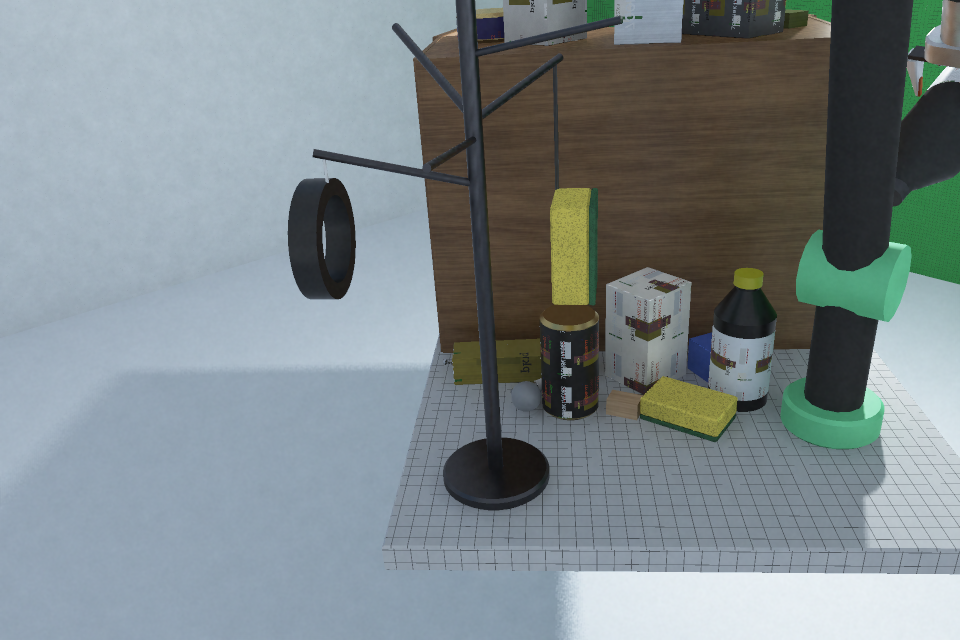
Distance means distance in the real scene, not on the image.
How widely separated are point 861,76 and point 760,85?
9.80 inches

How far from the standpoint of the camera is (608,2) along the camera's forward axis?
424.9cm

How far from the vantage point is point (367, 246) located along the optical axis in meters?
4.186

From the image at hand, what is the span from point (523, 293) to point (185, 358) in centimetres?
247.7

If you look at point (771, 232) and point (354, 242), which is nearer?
point (354, 242)

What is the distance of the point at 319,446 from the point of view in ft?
8.294

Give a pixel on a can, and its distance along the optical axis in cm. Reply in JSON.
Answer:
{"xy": [569, 361], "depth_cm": 85.7}

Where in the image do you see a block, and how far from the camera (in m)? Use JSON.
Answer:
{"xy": [623, 404], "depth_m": 0.886}

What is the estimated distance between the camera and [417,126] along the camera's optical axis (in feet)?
14.734

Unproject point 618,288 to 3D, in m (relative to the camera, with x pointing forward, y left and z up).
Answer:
(0.910, -0.162, 0.037)

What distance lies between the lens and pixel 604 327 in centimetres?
102.2

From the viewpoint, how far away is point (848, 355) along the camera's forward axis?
2.578ft

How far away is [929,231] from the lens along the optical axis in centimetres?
333.7

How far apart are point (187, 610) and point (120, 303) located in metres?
2.173

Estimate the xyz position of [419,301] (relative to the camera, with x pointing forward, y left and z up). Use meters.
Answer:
(3.502, 0.272, 0.083)

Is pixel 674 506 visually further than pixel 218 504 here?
No

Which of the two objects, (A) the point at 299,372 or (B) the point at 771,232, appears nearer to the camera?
(B) the point at 771,232

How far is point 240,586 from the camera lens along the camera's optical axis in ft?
6.527

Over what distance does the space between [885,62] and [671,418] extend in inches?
16.18
